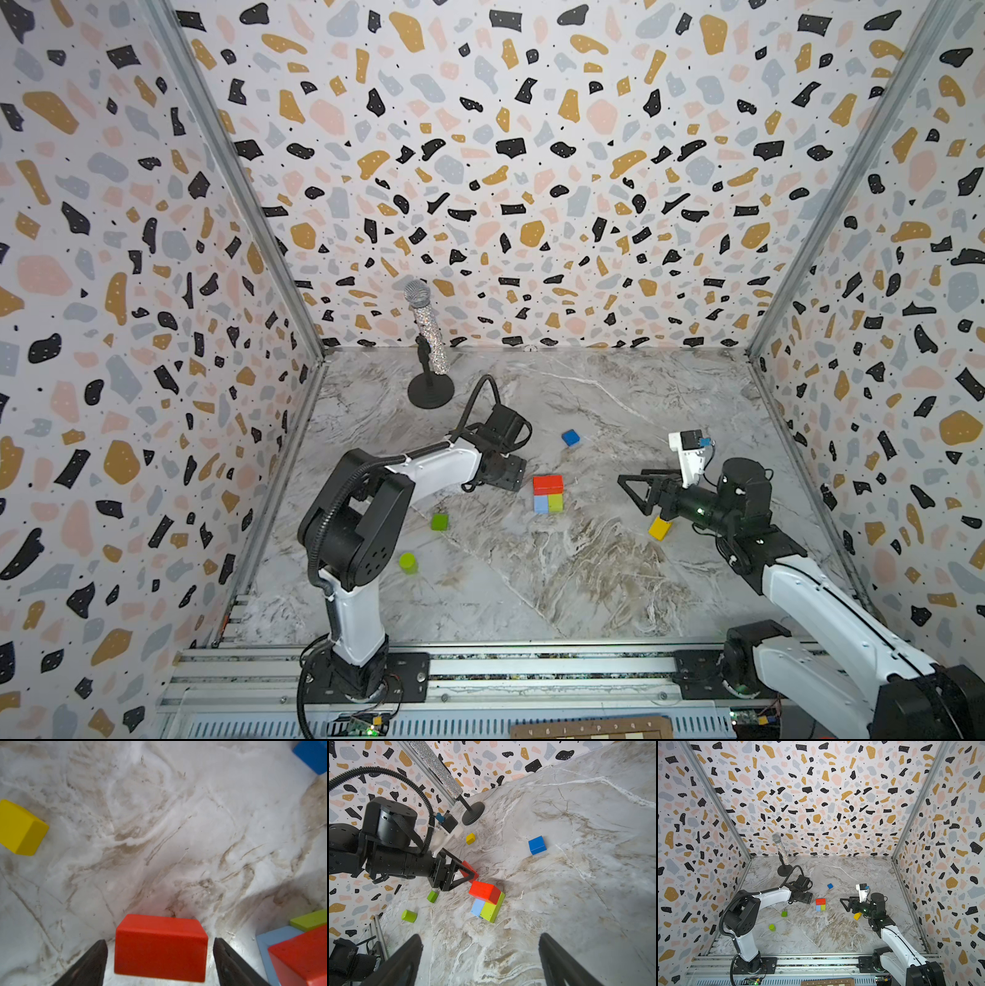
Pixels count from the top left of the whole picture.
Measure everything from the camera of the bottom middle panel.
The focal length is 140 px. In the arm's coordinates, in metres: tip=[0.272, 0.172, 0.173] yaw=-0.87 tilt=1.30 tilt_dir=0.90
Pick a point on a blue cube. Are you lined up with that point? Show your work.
Blue cube: pixel (537, 845)
Where the gripper would land if lowered vertically: (546, 971)
Offset right in the picture ~ 0.052 m (measured in the arm's xy plane; from this camera angle, the point appears left of the landing spot)
Offset up in the picture ~ 0.194 m
Picture right, in the arm's axes = (cos(yaw), sin(yaw)) = (cos(-0.87), sin(-0.87)) = (0.645, -0.764)
Picture up, in the arm's axes = (-sin(yaw), cos(yaw)) = (0.764, 0.645)
Move = offset right * picture right + offset up * picture up = 0.052 * (0.645, -0.764) + 0.194 * (0.764, 0.645) = (0.182, 0.085) m
Target = tip + move = (0.272, 0.172) + (0.182, 0.085) = (0.454, 0.257) m
Distance to move = sqrt(0.182**2 + 0.085**2) = 0.201 m
Lined up (within 0.02 m)? 0.201 >= 0.02, so no
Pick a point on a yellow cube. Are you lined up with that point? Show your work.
Yellow cube: pixel (470, 838)
Where the gripper would land if lowered vertically: (546, 971)
Offset right in the picture ~ -0.132 m
Offset up in the picture ~ 0.355 m
Picture right, in the arm's axes = (cos(yaw), sin(yaw)) = (cos(-0.87), sin(-0.87)) = (0.645, -0.764)
Picture up, in the arm's axes = (-sin(yaw), cos(yaw)) = (0.764, 0.645)
Move = offset right * picture right + offset up * picture up = -0.132 * (0.645, -0.764) + 0.355 * (0.764, 0.645) = (0.186, 0.330) m
Target = tip + move = (0.272, 0.172) + (0.186, 0.330) = (0.458, 0.502) m
Distance to move = sqrt(0.186**2 + 0.330**2) = 0.379 m
Lined up (within 0.02 m)? 0.379 >= 0.02, so no
